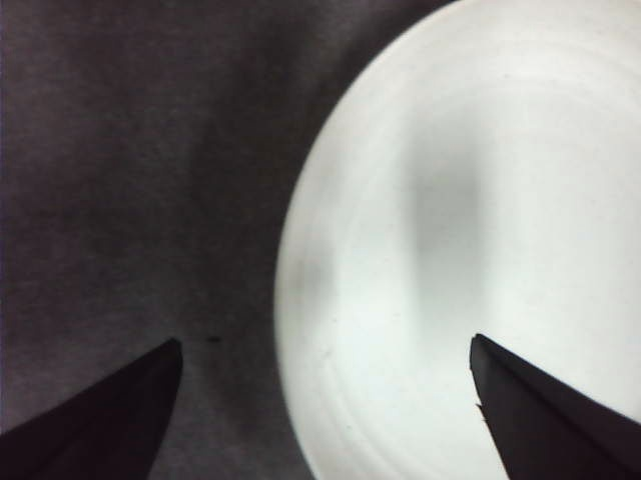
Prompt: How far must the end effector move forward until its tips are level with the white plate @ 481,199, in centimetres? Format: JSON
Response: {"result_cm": 5.4}

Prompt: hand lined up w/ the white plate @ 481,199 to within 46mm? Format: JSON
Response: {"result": false}

